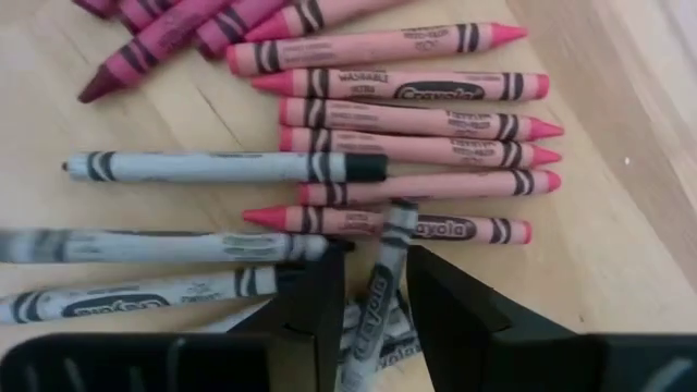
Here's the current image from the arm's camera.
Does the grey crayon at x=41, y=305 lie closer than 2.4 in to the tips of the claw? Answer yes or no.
no
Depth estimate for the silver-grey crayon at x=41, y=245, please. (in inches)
3.8 in
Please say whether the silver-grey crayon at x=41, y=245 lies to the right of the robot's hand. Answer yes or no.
no
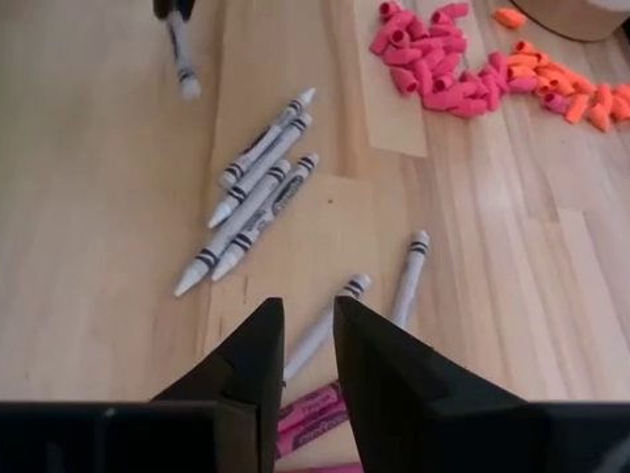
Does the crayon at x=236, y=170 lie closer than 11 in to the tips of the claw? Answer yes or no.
yes
